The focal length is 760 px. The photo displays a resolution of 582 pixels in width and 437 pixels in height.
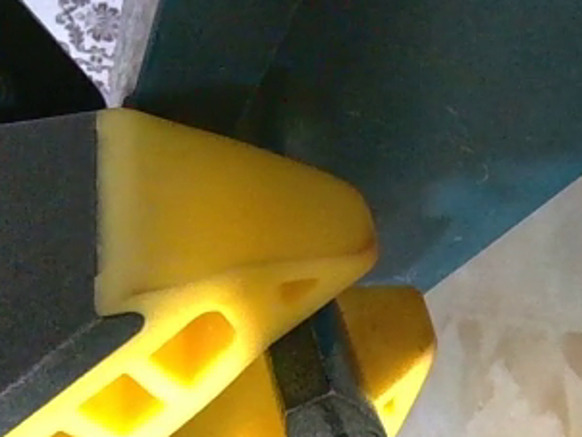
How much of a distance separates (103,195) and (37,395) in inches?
0.98

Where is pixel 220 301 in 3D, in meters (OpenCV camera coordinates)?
(-0.008, 0.010, 0.092)

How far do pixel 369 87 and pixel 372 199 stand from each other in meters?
0.034

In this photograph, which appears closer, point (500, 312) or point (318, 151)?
point (318, 151)

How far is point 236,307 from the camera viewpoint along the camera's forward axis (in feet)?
0.306

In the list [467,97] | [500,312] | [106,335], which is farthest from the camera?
[500,312]

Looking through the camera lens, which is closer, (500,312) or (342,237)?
(342,237)

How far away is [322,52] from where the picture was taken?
0.331ft

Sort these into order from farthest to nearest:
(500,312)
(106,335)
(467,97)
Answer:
1. (500,312)
2. (467,97)
3. (106,335)

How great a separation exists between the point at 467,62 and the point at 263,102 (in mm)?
29

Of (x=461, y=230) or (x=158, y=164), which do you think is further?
(x=461, y=230)

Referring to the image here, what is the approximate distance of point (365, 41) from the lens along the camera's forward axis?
0.099m

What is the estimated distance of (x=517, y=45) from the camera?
10.0cm

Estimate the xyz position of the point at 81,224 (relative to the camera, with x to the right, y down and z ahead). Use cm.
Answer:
(-2.5, 0.1, 9.5)

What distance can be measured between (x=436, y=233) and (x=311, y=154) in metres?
0.042

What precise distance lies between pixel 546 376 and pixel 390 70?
0.215ft

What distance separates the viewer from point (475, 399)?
153mm

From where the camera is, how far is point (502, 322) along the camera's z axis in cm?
14.9

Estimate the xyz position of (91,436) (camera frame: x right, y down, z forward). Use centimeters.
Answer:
(-2.4, 2.6, 9.2)

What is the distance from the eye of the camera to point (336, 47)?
10.0 centimetres

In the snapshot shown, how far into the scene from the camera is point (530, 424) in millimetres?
134

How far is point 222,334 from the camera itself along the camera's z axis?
0.312ft
